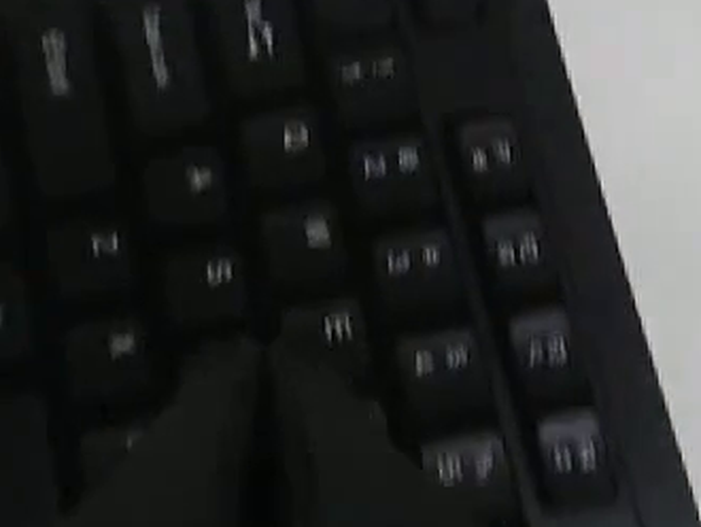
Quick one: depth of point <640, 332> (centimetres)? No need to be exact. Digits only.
20

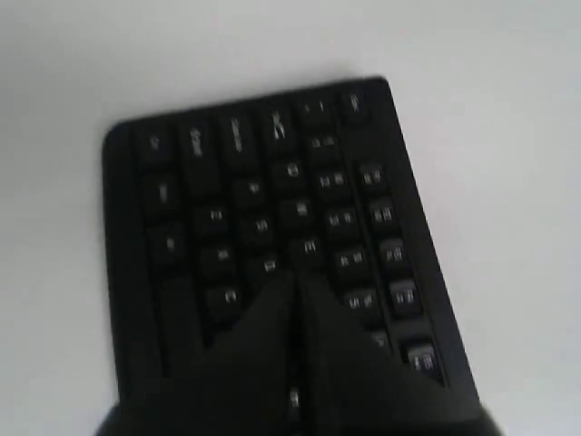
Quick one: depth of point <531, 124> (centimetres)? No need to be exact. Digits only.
23

